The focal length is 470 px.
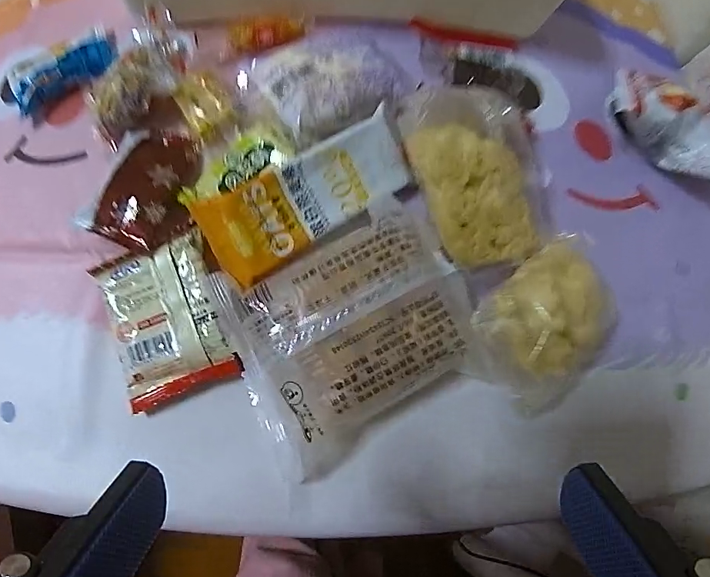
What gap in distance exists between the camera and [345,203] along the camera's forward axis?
269 millimetres

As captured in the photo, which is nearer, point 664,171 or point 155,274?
point 155,274

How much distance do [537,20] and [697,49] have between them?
0.532ft

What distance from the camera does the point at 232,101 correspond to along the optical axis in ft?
0.92

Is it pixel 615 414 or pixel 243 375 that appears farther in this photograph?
pixel 615 414

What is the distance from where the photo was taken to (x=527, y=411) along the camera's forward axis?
10.85 inches

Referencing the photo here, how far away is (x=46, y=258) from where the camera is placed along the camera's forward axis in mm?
258

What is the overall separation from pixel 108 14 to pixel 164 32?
0.07m

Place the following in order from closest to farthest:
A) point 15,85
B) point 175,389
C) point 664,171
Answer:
point 175,389 → point 15,85 → point 664,171

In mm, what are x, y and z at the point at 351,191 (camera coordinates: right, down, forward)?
(-2, -56, 270)

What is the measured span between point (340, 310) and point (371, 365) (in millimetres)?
35

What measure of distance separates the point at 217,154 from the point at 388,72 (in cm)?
12.9

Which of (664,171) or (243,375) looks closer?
(243,375)

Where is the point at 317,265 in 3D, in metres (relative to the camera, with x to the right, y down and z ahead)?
(-0.021, -0.013, 0.264)

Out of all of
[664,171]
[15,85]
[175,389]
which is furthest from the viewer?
[664,171]

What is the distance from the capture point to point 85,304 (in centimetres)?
25.6

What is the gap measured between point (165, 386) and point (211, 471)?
0.05 metres

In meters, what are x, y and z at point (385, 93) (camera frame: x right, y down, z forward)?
(0.019, -0.126, 0.289)

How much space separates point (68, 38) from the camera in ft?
0.96

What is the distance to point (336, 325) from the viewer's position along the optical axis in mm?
262

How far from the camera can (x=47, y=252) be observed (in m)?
0.26

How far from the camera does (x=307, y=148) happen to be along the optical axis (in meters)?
0.27

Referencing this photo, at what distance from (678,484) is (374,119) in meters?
0.34
